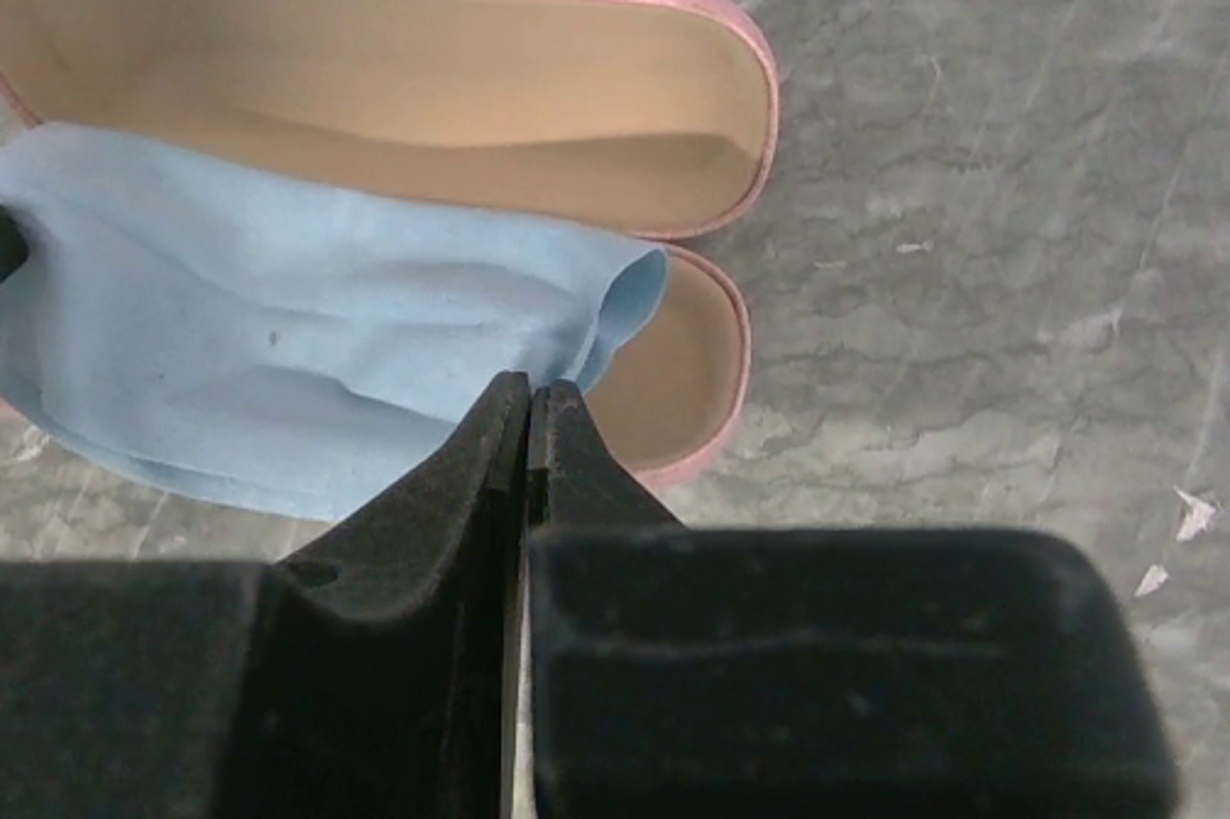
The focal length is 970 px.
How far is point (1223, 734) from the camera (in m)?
0.197
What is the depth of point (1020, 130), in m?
0.198
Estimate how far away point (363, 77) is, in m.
0.195
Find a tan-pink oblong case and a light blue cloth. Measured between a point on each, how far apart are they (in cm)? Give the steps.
Tan-pink oblong case: at (492, 79), depth ≈ 18.9 cm
Light blue cloth: at (243, 336), depth ≈ 16.2 cm
Difference across the image ≈ 6.3 cm
Depth difference = 18.9 - 16.2 = 2.7 cm
Straight-line distance = √(difference across the image² + depth difference²) = √(6.3² + 2.7²) = 6.9 cm
